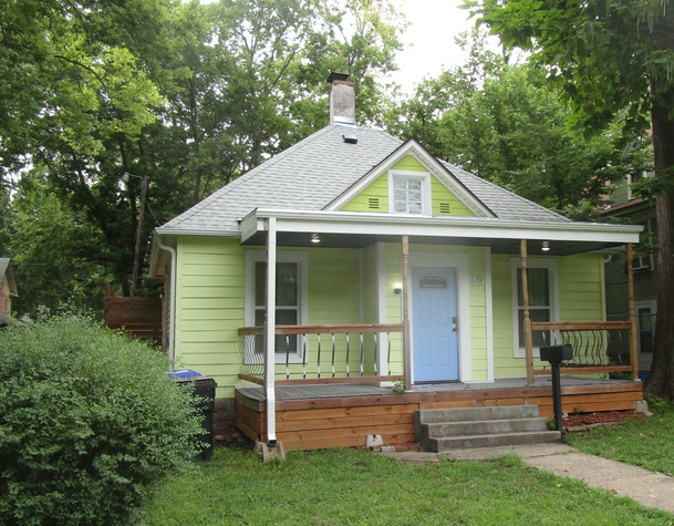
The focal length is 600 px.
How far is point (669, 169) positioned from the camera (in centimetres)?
937

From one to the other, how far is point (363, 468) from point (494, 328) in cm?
499

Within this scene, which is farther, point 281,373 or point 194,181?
point 194,181

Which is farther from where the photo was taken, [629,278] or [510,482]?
[629,278]

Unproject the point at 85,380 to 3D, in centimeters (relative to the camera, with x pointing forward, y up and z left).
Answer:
(327, -62, 131)

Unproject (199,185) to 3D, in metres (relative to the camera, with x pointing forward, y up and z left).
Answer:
(23.96, 2.96, 5.23)

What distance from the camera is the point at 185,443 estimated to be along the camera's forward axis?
3.38 m

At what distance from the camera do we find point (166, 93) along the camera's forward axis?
68.7 feet

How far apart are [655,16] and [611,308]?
477 inches

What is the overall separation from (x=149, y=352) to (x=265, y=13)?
24.4m

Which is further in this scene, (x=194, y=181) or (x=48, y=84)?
(x=194, y=181)

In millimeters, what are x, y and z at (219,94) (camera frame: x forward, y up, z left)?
(23588, 6334, 4372)

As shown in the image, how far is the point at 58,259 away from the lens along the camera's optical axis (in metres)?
26.7

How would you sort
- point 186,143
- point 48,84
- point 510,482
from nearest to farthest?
point 510,482
point 48,84
point 186,143

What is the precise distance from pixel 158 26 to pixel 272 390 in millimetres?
9499

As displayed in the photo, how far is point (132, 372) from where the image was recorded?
3.45 meters

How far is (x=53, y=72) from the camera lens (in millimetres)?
12911

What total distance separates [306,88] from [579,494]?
22.6 metres

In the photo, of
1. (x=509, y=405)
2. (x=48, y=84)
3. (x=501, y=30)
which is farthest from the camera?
(x=48, y=84)

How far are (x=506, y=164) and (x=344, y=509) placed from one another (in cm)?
1455

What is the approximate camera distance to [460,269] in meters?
10.0

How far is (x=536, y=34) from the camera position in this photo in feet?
32.6

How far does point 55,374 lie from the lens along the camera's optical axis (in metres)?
3.26
